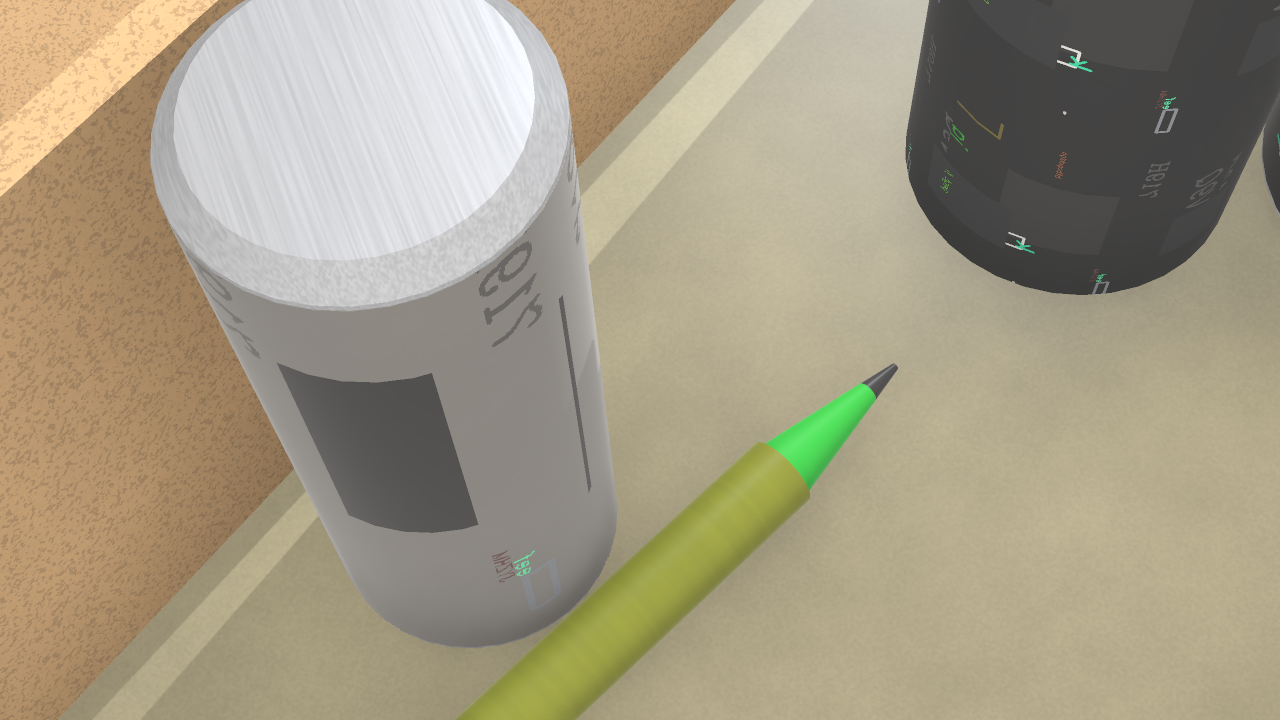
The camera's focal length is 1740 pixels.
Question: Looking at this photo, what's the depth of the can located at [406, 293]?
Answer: 0.207 m

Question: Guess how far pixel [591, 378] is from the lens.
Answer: 0.267 m

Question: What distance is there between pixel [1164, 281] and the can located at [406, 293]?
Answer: 0.199 m

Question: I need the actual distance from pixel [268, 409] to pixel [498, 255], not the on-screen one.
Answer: 0.058 m

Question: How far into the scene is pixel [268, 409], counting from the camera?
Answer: 0.251 m

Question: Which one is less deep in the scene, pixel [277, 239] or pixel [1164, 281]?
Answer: Pixel [277, 239]

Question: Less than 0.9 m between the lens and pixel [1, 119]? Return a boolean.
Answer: True

